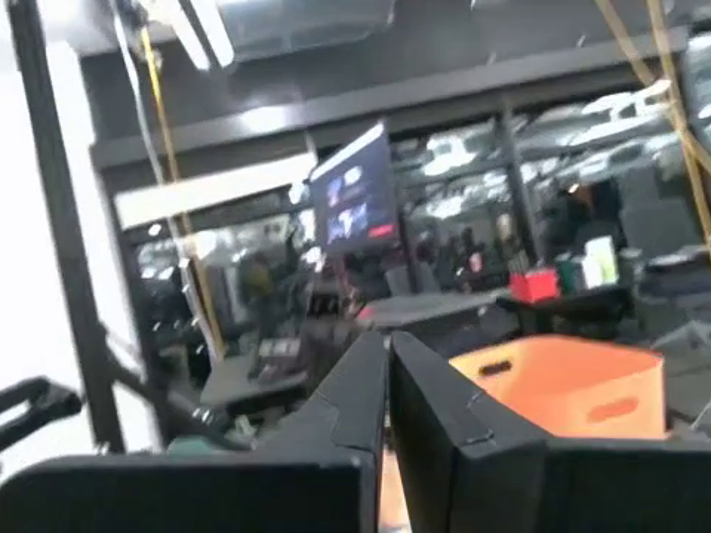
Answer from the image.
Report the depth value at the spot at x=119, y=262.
3.58 meters

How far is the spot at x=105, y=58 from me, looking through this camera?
3.38 meters

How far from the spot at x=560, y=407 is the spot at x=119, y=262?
3.68 meters

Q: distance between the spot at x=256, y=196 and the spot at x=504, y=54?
2.13 meters

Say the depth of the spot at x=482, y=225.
3.77 meters

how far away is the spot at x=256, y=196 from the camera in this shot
3.72 meters

